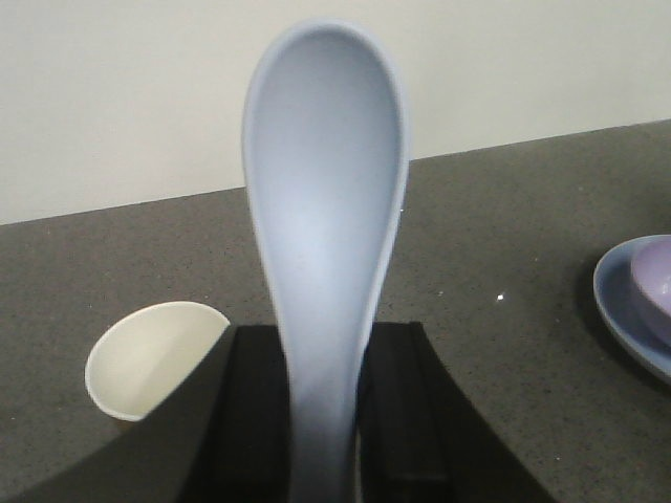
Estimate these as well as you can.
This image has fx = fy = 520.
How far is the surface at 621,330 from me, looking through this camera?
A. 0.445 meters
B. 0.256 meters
A

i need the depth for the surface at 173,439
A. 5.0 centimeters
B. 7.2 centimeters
B

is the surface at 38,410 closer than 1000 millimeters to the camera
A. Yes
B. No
A

